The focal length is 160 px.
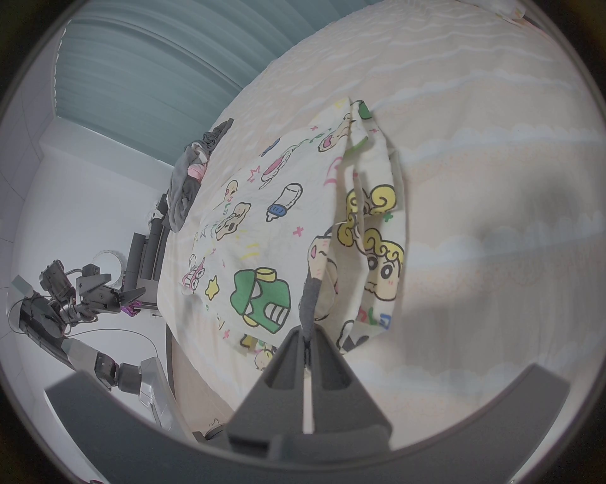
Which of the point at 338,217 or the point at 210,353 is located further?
the point at 210,353

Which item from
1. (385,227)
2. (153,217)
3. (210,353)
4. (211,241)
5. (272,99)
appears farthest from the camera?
(153,217)

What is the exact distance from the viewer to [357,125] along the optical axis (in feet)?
0.32

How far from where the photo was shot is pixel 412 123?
10.2 cm

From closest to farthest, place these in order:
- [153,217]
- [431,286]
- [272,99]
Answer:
1. [431,286]
2. [272,99]
3. [153,217]

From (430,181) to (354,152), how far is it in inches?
2.23

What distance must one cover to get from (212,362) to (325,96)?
1.432 ft

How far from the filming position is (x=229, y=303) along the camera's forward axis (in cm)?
10.3

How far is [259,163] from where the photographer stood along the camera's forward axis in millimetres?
180

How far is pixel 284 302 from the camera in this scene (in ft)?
0.29

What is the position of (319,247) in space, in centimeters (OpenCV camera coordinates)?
(0.9, 0.2, 8.1)

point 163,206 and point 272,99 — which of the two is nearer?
point 272,99

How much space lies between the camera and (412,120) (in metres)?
0.10

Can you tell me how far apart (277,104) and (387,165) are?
32.9 cm

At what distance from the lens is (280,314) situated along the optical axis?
89mm

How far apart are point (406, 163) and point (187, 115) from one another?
209.1 cm

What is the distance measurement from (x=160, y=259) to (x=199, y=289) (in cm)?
241.0

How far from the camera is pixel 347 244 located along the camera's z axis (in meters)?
0.09

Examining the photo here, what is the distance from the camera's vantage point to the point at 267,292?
0.310ft

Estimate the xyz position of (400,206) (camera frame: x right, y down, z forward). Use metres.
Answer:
(0.067, -0.025, 0.100)

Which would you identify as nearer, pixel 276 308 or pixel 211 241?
pixel 276 308

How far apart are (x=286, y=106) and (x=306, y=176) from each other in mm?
255

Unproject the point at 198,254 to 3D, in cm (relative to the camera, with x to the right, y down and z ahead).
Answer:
(-12.7, 1.5, 17.9)
